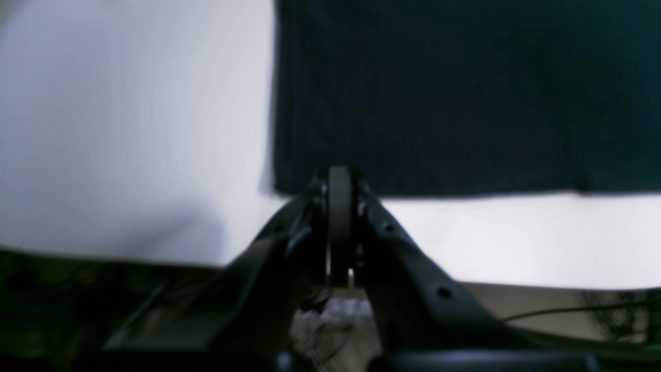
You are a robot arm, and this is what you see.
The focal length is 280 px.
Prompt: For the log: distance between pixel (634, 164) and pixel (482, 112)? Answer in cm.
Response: That's roughly 12.5 centimeters.

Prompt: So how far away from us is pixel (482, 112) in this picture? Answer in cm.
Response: Its depth is about 22.4 centimeters.

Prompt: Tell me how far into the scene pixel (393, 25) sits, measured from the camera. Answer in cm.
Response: 23.9 centimeters from the camera.

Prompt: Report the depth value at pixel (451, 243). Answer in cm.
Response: Around 19.5 centimeters.

